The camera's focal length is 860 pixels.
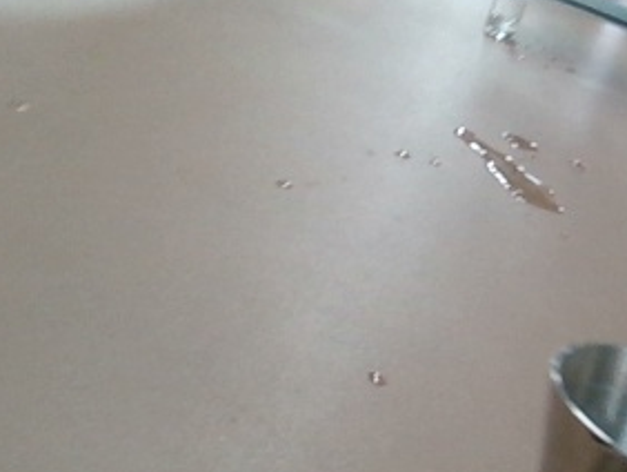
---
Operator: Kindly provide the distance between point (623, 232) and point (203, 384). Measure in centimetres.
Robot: 38.3
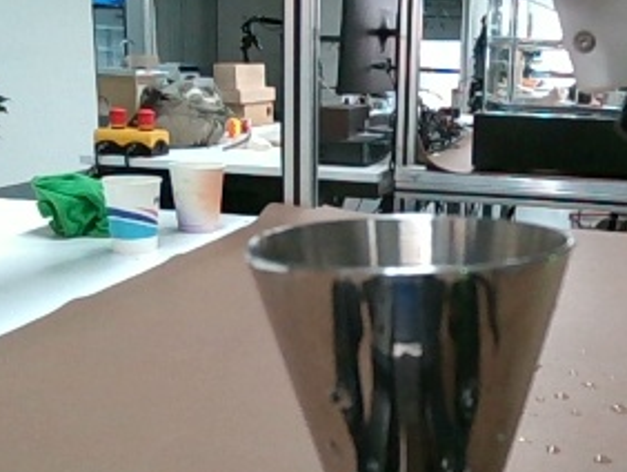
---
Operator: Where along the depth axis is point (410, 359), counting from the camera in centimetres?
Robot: 10.7
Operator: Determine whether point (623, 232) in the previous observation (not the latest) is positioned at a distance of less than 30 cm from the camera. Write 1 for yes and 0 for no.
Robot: 0
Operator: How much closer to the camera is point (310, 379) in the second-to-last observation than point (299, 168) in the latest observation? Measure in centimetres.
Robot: 92.5
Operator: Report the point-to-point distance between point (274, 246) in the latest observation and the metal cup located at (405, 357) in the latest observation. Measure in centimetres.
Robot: 3.0
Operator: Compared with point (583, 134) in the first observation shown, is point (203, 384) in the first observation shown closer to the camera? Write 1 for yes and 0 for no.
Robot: 1
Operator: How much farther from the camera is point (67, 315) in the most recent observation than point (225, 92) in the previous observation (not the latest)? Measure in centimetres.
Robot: 17.0
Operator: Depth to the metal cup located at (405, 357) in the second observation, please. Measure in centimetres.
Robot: 10.6
